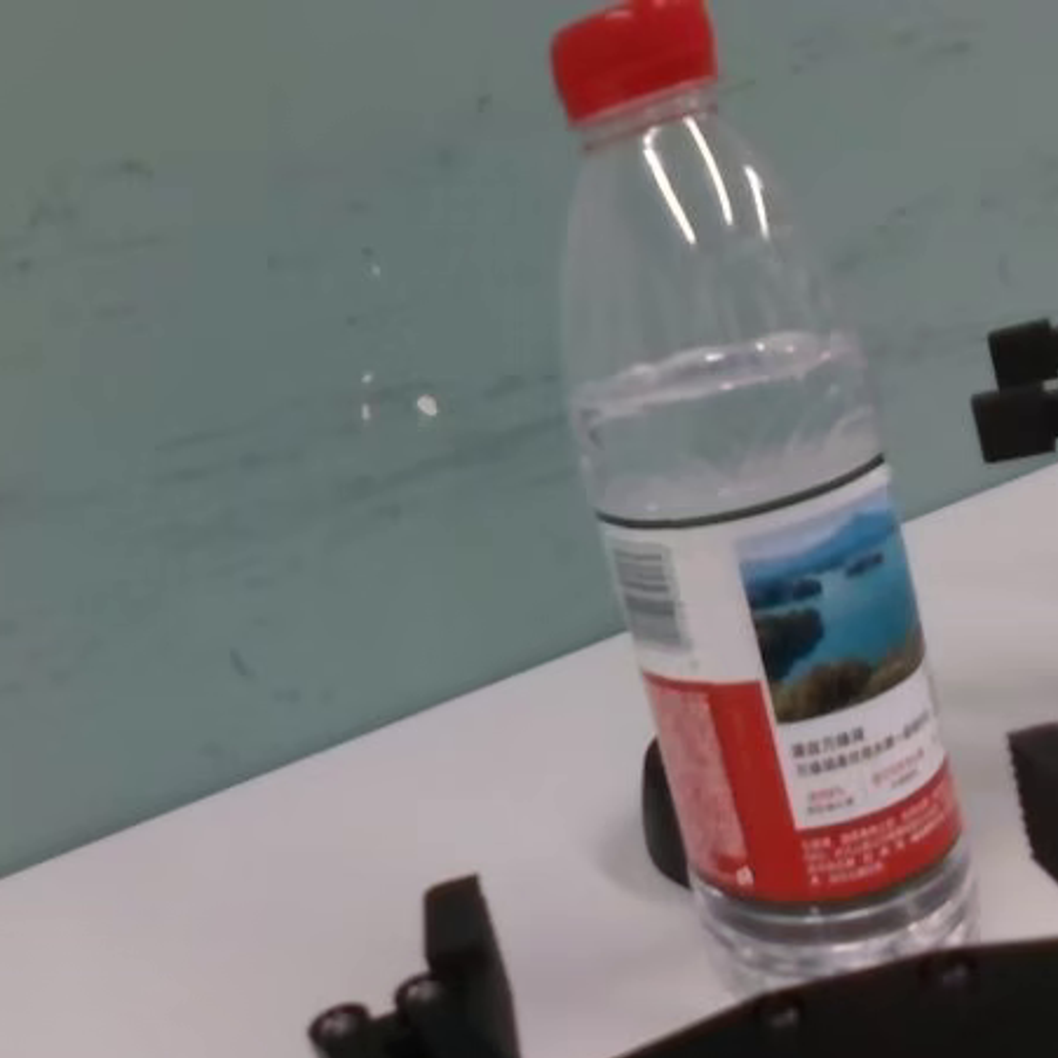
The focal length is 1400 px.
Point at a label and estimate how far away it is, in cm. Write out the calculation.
Pixel: (770, 615)
Endpoints: (659, 722), (925, 668)
Apparent size = √((925 - 659)² + (722 - 668)²) = 271 px
Real size ≈ 5.7 cm
Distance = focal length × real size / apparent size = 1400 × 5.7 / 271 = 29.4 cm
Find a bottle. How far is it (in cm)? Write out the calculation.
Pixel: (723, 411)
Endpoints: (599, 517), (881, 454)
Apparent size = √((881 - 599)² + (517 - 454)²) = 289 px
Real size ≈ 5.9 cm
Distance = focal length × real size / apparent size = 1400 × 5.9 / 289 = 28.6 cm
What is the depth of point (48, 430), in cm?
52.5
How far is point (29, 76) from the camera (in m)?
0.504
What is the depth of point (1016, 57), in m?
0.653
